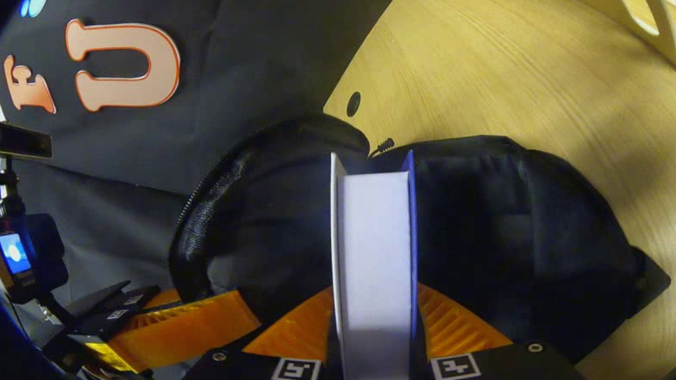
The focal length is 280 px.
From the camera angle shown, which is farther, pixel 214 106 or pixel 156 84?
pixel 214 106

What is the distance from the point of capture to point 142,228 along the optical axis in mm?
622

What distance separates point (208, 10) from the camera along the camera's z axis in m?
0.36

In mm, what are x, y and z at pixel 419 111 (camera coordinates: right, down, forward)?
(111, -121, 352)

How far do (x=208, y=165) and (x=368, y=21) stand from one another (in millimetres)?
685

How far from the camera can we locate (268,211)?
15.6 cm

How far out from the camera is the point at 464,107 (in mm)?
277

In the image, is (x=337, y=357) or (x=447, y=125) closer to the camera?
(x=337, y=357)

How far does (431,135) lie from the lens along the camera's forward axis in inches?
12.89

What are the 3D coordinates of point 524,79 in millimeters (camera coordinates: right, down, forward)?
(179, -121, 201)

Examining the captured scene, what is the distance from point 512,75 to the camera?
0.21m

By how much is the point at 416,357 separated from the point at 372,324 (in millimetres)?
28

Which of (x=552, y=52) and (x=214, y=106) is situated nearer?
(x=552, y=52)

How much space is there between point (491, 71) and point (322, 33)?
1.281 feet

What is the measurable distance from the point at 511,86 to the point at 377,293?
0.25 meters

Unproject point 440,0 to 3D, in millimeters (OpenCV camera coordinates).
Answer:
(149, -330, 305)

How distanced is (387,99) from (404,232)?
376 millimetres

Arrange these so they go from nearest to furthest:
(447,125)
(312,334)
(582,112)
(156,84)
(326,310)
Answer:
(312,334), (326,310), (582,112), (447,125), (156,84)

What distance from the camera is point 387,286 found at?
106mm

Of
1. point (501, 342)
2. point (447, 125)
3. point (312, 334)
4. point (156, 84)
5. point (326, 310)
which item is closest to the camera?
point (501, 342)

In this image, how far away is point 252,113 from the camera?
2.203ft

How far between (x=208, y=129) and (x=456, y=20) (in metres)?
0.66

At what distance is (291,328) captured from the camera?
100 mm
